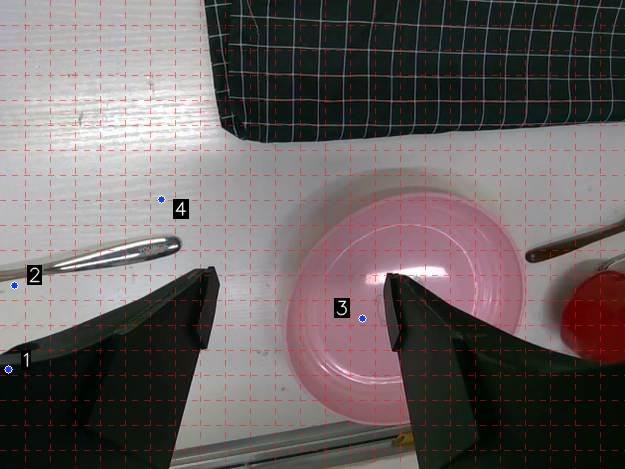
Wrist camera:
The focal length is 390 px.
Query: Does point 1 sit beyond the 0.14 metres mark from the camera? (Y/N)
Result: N
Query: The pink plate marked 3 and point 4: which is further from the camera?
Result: The pink plate marked 3
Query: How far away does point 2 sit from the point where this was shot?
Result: About 0.268 metres
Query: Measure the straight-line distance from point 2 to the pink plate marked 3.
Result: About 0.256 metres
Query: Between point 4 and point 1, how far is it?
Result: About 0.227 metres
